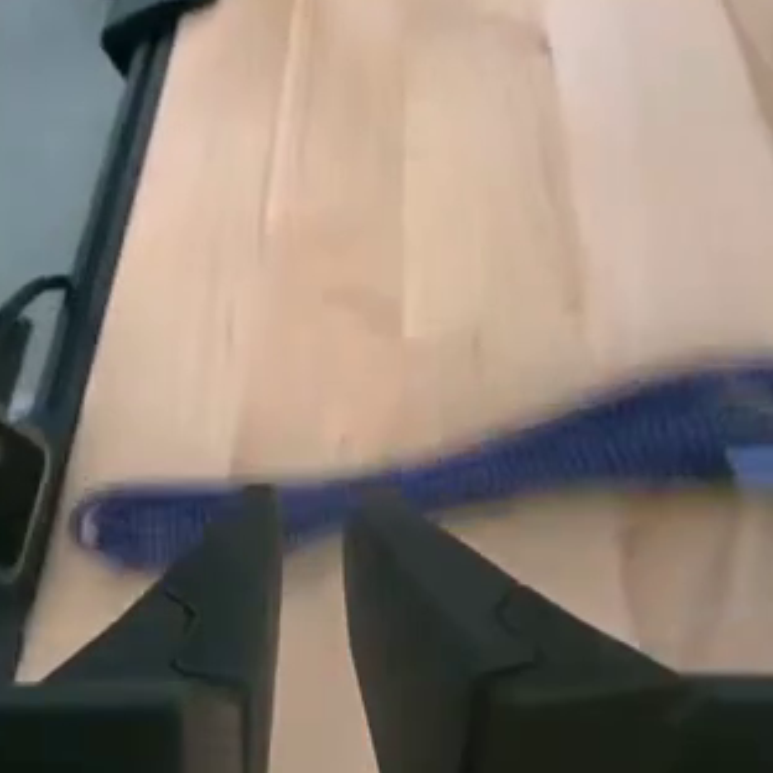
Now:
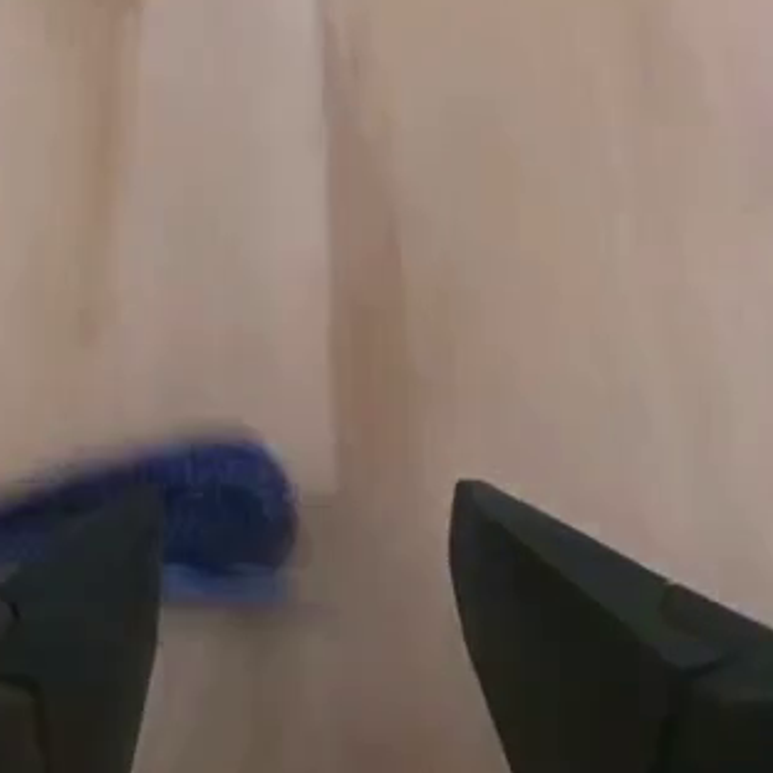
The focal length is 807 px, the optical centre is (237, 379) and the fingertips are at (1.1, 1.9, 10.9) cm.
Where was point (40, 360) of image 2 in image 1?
[536, 324]
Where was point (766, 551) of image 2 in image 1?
out of view
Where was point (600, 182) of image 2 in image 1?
out of view
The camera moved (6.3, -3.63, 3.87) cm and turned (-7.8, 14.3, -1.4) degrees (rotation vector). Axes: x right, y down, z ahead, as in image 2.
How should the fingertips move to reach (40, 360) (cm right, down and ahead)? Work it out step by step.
Match in image 1: (536, 324)
Lens distortion: small
Without the rotation = (536, 324) rotated by (7.8, -14.3, 1.4) degrees = (328, 223)
Parallax in x = 328 - 40 = 288 px
Pixels from centre = 328 - 237 = 91 px
Depth = (focal length * move right - pixels from centre * move ahead) / parallax = (807 * 6.3 - 91 * 3.87) / 288 = (5084.1 - 352.17) / 288 = 4731.93 / 288 = 16.4 cm
Right of the camera = (x - centre x) * depth / focal length = (40 - 237) * 16.4 / 807 = -4.0 cm
Down from the camera = (y - centre y) * depth / focal length = (360 - 379) * 16.4 / 807 = -0.4 cm
Offset = (right, down, depth) - fingertips = (-4.0, -0.4, 16.4) - (1.1, 1.9, 10.9) = (-5.1, -2.3, 5.5) cm
Is that point where the fingertips would close? no
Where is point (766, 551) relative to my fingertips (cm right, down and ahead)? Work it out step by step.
Match in image 1: out of view, so can't triangulate
Depth by eye: about 12.1 cm
Right of the camera = (x - centre x) * depth / focal length = (766 - 237) * 12.1 / 807 = 7.9 cm
Down from the camera = (y - centre y) * depth / focal length = (551 - 379) * 12.1 / 807 = 2.6 cm
Offset = (right, down, depth) - fingertips = (7.9, 2.6, 12.1) - (1.1, 1.9, 10.9) = (6.8, 0.7, 1.2) cm
Is that point where the fingertips would close? no
